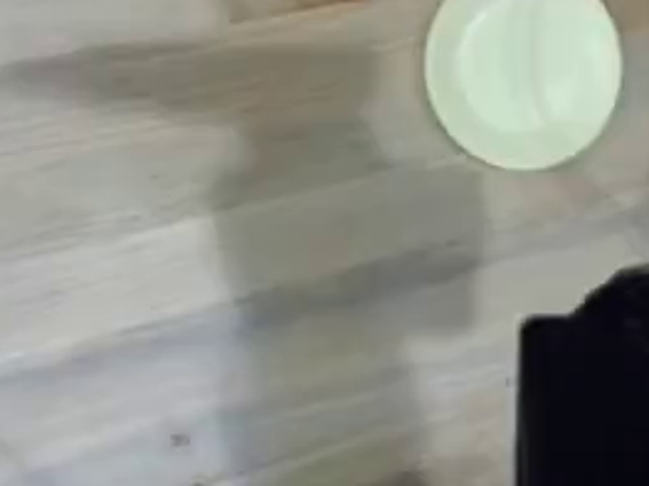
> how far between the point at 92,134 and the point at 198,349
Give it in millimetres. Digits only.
119
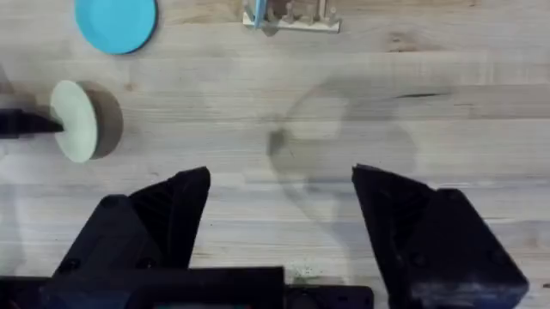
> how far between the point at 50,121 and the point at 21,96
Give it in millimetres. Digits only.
76
